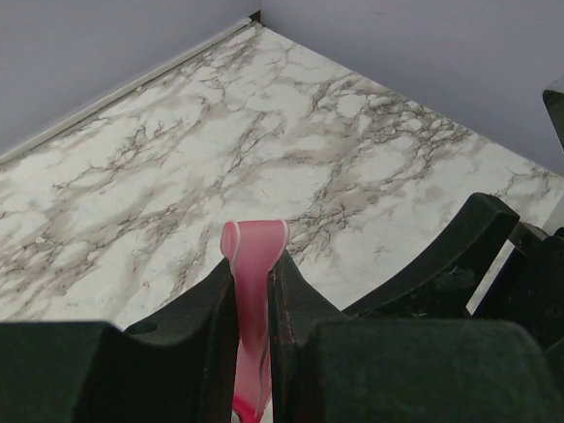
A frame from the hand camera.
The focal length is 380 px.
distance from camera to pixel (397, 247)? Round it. 43 cm.
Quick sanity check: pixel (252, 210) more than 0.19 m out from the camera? Yes.
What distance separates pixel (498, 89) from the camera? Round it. 52 cm.
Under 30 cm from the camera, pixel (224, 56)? No.
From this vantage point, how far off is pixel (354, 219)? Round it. 46 cm.
